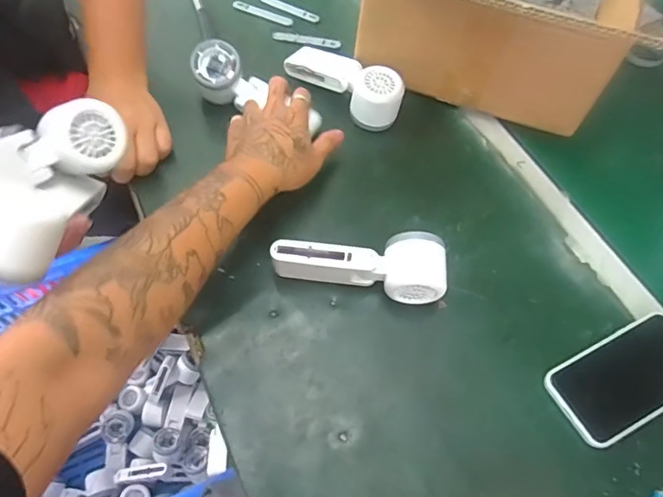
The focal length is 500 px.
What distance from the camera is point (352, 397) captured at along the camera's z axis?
445 mm

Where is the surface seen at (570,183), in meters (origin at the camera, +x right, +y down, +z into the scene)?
(0.419, -0.113, 0.892)

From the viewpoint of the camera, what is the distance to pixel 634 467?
0.430 m

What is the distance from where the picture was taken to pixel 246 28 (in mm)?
690

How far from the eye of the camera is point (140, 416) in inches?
42.09

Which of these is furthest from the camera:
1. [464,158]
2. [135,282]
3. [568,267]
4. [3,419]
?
[464,158]

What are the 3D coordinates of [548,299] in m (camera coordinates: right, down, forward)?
(0.219, 0.052, 0.509)

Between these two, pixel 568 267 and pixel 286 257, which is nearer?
pixel 286 257

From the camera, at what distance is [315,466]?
413mm

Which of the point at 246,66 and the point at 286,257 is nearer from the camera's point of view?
the point at 286,257

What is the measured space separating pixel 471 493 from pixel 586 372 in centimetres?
15.8

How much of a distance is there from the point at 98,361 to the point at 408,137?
16.81 inches

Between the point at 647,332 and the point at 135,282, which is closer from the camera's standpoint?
the point at 135,282

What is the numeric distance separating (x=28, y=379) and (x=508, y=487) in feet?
1.210

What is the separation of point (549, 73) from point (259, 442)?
1.631 ft

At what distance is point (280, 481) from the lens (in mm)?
402

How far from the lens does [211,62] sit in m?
0.580

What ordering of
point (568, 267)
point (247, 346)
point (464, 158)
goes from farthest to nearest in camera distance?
1. point (464, 158)
2. point (568, 267)
3. point (247, 346)

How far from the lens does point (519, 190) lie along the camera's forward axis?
56.1cm

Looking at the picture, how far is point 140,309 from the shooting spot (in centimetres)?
33.9

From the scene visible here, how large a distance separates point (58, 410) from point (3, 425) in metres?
0.037

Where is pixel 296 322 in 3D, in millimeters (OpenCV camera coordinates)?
(-34, 73, 479)

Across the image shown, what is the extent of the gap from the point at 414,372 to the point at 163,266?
244 millimetres
